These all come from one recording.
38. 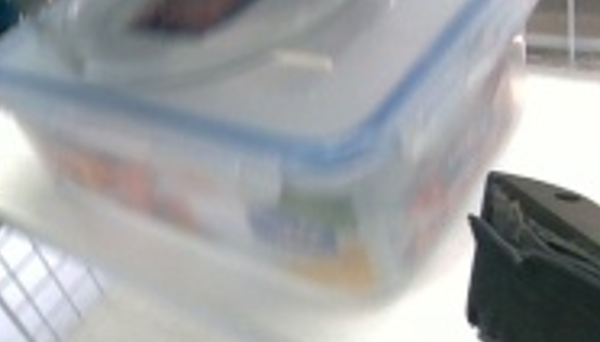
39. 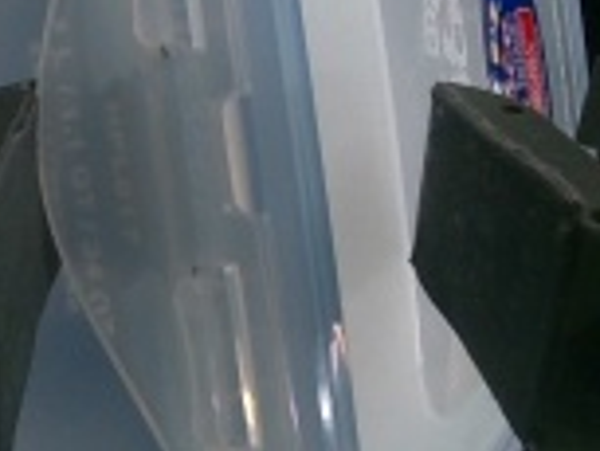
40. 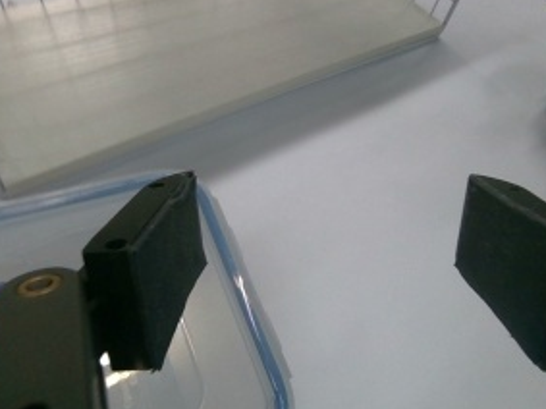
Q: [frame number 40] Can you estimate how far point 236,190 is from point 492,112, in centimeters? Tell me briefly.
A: About 24.8 centimeters, straight-line.
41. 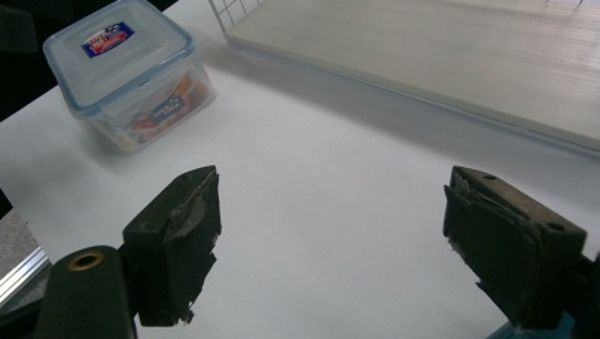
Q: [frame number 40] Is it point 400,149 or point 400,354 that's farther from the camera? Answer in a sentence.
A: It would be point 400,149.
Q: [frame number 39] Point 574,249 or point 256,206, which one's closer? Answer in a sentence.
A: Point 574,249 is nearer the lens.
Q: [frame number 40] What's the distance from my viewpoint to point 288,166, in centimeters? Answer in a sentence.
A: It's 29.1 centimeters away.
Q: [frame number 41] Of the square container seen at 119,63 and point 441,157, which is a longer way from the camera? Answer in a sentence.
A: The square container seen at 119,63, it's more distant.
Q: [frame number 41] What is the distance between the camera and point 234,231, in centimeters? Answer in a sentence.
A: Point 234,231 sits about 25.1 centimeters away.
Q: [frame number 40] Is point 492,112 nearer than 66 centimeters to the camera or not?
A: Yes
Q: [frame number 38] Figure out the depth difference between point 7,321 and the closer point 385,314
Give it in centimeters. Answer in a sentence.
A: The gap is 32.1 centimeters.
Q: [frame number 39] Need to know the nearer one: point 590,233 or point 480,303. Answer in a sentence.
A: Point 590,233 is closest.
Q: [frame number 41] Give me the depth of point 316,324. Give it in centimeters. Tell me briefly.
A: Roughly 20.0 centimeters.
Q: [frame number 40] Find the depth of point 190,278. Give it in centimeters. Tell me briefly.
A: Around 10.0 centimeters.
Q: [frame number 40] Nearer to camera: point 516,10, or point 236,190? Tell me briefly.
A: Looks like point 236,190.
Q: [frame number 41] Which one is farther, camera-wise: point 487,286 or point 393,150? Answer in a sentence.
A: It would be point 393,150.
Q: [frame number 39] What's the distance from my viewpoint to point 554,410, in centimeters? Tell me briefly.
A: About 9.1 centimeters.
